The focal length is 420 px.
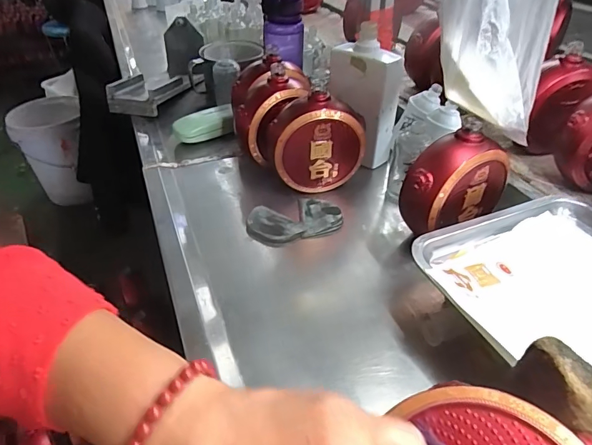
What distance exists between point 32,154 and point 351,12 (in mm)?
1291

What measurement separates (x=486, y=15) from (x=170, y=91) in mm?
647

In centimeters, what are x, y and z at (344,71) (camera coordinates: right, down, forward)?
(7.4, -23.0, 63.7)

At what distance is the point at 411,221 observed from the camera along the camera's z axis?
1.634 ft

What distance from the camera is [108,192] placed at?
1.308 m

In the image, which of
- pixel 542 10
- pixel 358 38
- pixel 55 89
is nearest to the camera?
pixel 542 10

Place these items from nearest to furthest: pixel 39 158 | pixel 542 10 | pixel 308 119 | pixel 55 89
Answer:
pixel 542 10 < pixel 308 119 < pixel 39 158 < pixel 55 89

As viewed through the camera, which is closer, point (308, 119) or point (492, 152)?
point (492, 152)

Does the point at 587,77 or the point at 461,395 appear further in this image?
the point at 587,77

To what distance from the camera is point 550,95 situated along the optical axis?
23.12 inches

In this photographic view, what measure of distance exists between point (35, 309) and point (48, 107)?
73.76 inches

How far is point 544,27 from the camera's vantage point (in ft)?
1.340

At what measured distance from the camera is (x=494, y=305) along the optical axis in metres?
0.395

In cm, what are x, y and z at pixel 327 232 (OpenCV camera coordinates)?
(4.3, 1.3, 56.4)

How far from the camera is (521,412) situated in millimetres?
230

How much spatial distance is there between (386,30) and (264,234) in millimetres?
391

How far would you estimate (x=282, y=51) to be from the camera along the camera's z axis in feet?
2.662

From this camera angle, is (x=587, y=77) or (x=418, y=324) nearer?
(x=418, y=324)

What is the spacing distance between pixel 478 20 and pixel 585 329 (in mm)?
314

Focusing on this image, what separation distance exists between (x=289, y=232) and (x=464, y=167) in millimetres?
228

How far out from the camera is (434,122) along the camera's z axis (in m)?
0.650

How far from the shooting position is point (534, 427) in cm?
22.2

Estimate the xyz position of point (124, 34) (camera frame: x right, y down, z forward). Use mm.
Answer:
(-605, -664, 1472)
